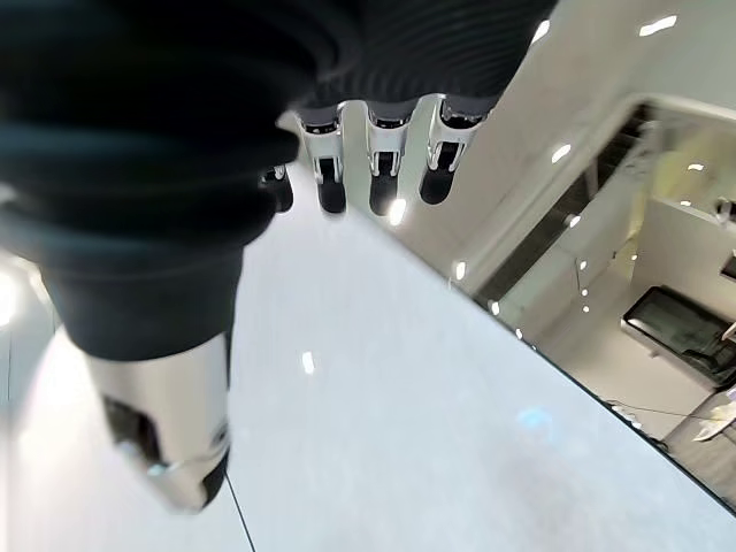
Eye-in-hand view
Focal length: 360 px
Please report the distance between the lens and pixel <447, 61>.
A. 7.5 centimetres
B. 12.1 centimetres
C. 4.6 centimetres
A.
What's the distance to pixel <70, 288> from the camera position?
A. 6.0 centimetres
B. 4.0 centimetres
A.
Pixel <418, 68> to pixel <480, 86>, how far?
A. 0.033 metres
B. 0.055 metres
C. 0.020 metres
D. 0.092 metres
C.
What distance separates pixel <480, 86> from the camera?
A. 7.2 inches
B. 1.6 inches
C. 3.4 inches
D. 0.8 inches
C.
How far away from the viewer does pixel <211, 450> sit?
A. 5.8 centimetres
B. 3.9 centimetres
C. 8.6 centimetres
C.
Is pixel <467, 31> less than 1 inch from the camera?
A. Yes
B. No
B.
